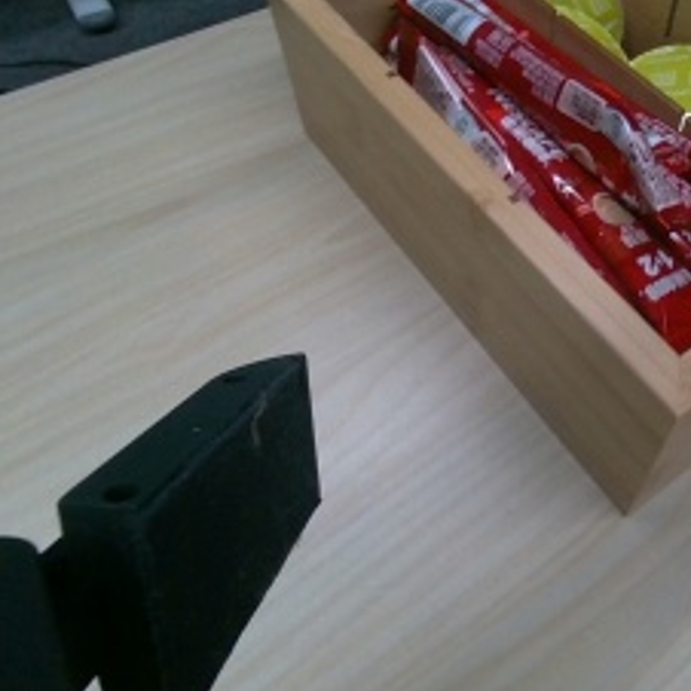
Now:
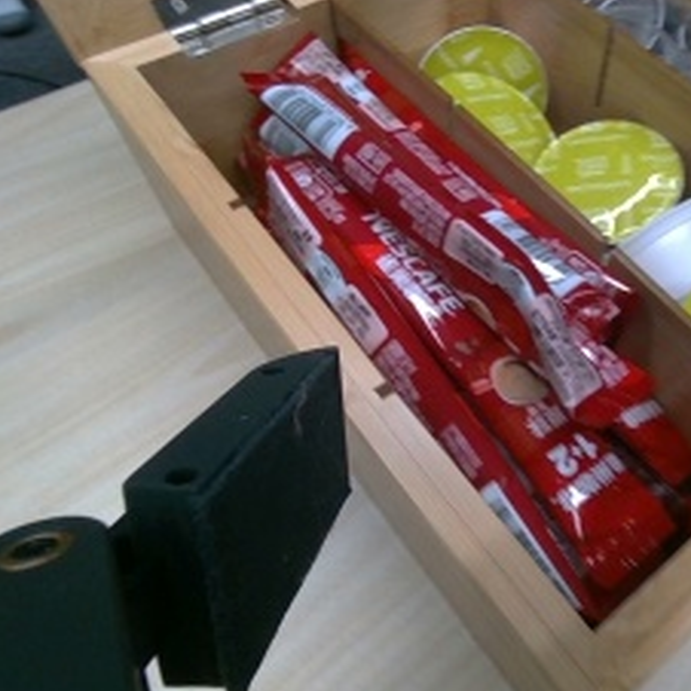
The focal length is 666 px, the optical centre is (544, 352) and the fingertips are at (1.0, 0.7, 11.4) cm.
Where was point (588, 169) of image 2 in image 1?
[660, 81]
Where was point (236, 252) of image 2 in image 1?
[395, 106]
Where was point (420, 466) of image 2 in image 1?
[545, 247]
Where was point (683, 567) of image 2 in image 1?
out of view
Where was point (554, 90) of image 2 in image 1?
[629, 25]
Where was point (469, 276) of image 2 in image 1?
[576, 127]
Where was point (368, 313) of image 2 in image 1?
[497, 153]
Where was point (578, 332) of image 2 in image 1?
[663, 168]
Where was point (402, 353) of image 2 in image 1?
[524, 181]
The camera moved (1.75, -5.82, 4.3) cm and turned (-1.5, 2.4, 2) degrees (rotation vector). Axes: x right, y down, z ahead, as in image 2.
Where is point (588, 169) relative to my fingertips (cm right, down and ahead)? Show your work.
Same point in image 1: (660, 81)
Lens distortion: small
Corrected for the turn = (660, 81) rotated by (1.5, -2.4, -2) degrees = (623, 59)
Shift in y = 59 - 169 = -110 px
Pixels from centre = 59 - 352 = -293 px
Depth = (focal length * move down - pixels from centre * move ahead) / shift = (666 * (-5.82) - (-293) * 4.3) / (-110) = (-3876.12 - (-1259.9)) / (-110) = -2616.22 / (-110) = 23.8 cm
Right of the camera = (x - centre x) * depth / focal length = (588 - 544) * 23.8 / 666 = 1.6 cm
Down from the camera = (y - centre y) * depth / focal length = (169 - 352) * 23.8 / 666 = -6.5 cm
Offset = (right, down, depth) - fingertips = (1.6, -6.5, 23.8) - (1.0, 0.7, 11.4) = (0.6, -7.2, 12.4) cm
Between the fingers? no
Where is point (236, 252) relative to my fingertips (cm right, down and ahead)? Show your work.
Same point in image 1: (395, 106)
Lens distortion: small
Corrected for the turn = (395, 106) rotated by (1.5, -2.4, -2) degrees = (355, 89)
Shift in y = 89 - 252 = -163 px
Pixels from centre = 89 - 352 = -263 px
Depth = (focal length * move down - pixels from centre * move ahead) / shift = (666 * (-5.82) - (-263) * 4.3) / (-163) = (-3876.12 - (-1130.9)) / (-163) = -2745.22 / (-163) = 16.8 cm
Right of the camera = (x - centre x) * depth / focal length = (236 - 544) * 16.8 / 666 = -7.8 cm
Down from the camera = (y - centre y) * depth / focal length = (252 - 352) * 16.8 / 666 = -2.5 cm
Offset = (right, down, depth) - fingertips = (-7.8, -2.5, 16.8) - (1.0, 0.7, 11.4) = (-8.8, -3.2, 5.4) cm
Between the fingers? no
